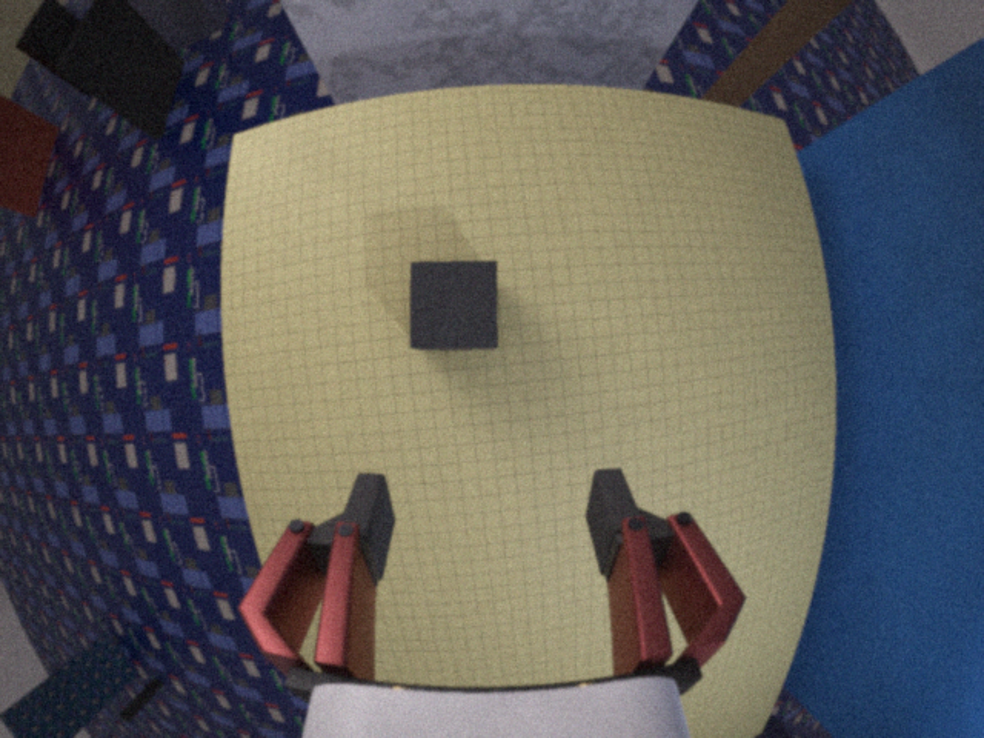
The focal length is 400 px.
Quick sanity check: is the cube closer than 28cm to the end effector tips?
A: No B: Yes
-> B
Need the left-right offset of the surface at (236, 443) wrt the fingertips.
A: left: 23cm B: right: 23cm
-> A
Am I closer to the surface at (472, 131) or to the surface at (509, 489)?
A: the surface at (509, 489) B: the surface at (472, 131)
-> A
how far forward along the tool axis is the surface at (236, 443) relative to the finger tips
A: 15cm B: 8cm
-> A
